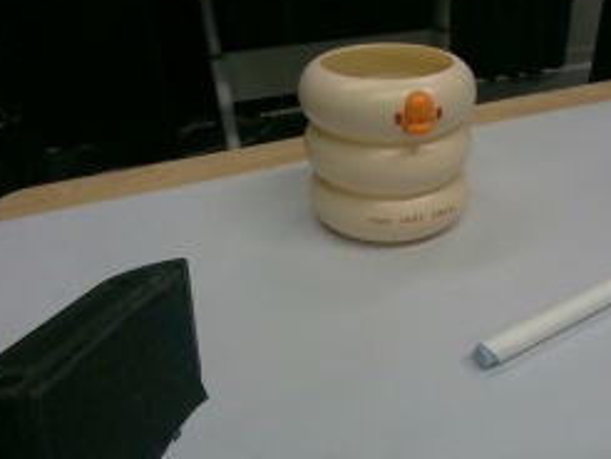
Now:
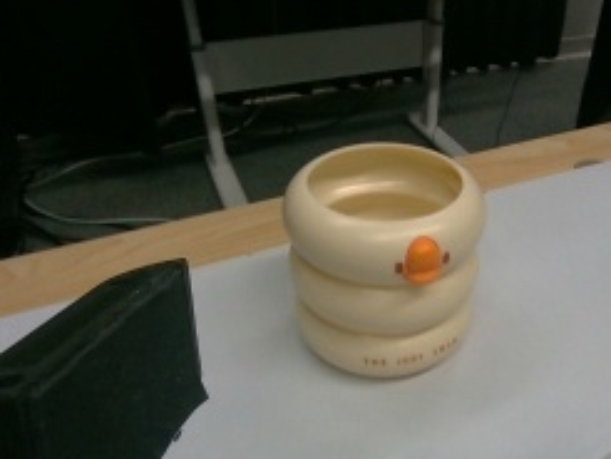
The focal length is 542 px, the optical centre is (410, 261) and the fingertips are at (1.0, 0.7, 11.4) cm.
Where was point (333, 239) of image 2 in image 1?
[342, 99]
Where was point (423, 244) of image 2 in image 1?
[419, 96]
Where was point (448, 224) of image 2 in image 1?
[440, 85]
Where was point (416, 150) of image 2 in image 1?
[413, 47]
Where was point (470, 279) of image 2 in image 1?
[464, 150]
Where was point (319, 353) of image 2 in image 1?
[331, 225]
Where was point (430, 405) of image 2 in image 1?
[431, 262]
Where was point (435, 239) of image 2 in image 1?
[429, 93]
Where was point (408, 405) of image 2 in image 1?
[411, 263]
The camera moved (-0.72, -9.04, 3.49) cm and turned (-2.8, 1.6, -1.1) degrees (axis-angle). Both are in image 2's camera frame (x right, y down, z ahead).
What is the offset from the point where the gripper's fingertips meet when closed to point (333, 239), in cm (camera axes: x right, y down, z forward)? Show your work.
Same point in image 1: (342, 99)
Lens distortion: small
With the camera's turn undone = (342, 99) rotated by (2.8, -1.6, 1.1) degrees = (329, 68)
Parallax in y = 68 - 239 = -171 px
Pixels from centre = 68 - 261 = -193 px
Depth = (focal length × move down - pixels from centre × move ahead) / parallax = (542 × (-9.04) - (-193) × 3.49) / (-171) = (-4899.68 - (-673.57)) / (-171) = -4226.11 / (-171) = 24.7 cm
Right of the camera = (x - centre x) × depth / focal length = (333 - 410) × 24.7 / 542 = -3.5 cm
Down from the camera = (y - centre y) × depth / focal length = (239 - 261) × 24.7 / 542 = -1.0 cm
From the fingertips = (right, down, depth) - fingertips = (-3.5, -1.0, 24.7) - (1.0, 0.7, 11.4) = (-4.5, -1.7, 13.3) cm
Would closing now pinch that exact spot? no
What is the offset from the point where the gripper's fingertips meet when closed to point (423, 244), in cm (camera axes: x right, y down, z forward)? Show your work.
Same point in image 1: (419, 96)
Lens distortion: small
With the camera's turn undone = (419, 96) rotated by (2.8, -1.6, 1.1) degrees = (407, 67)
Parallax in y = 67 - 244 = -177 px
Pixels from centre = 67 - 261 = -194 px
Depth = (focal length × move down - pixels from centre × move ahead) / parallax = (542 × (-9.04) - (-194) × 3.49) / (-177) = (-4899.68 - (-677.06)) / (-177) = -4222.62 / (-177) = 23.9 cm
Right of the camera = (x - centre x) × depth / focal length = (423 - 410) × 23.9 / 542 = 0.6 cm
Down from the camera = (y - centre y) × depth / focal length = (244 - 261) × 23.9 / 542 = -0.7 cm
From the fingertips = (right, down, depth) - fingertips = (0.6, -0.7, 23.9) - (1.0, 0.7, 11.4) = (-0.4, -1.4, 12.5) cm
Would closing now pinch that exact spot? no
